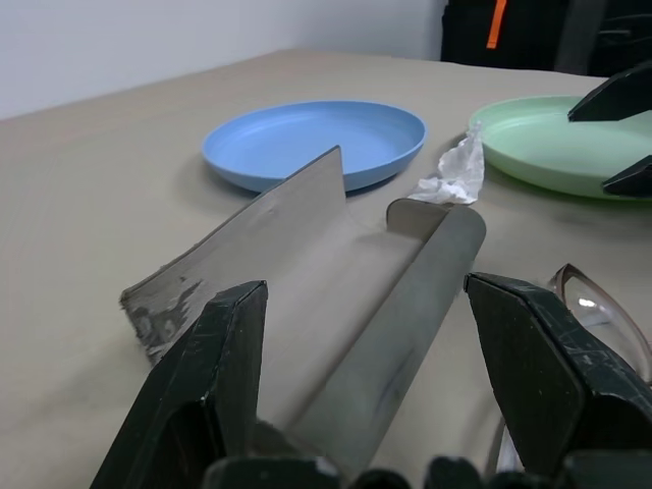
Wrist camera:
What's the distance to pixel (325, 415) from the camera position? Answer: It's 117 mm away.
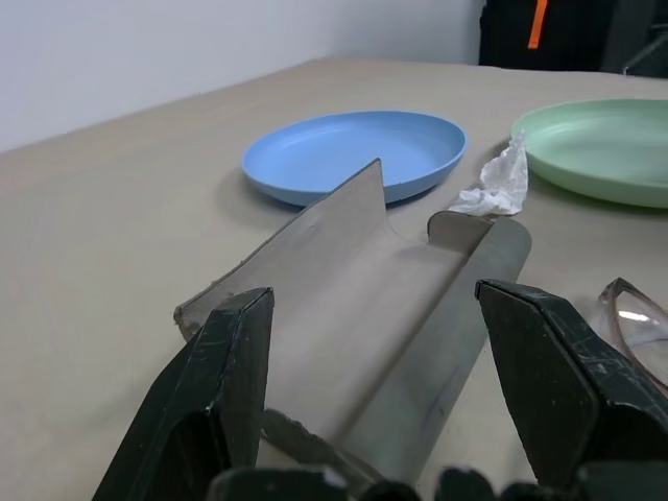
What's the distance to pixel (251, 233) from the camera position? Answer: It's 275 mm away.
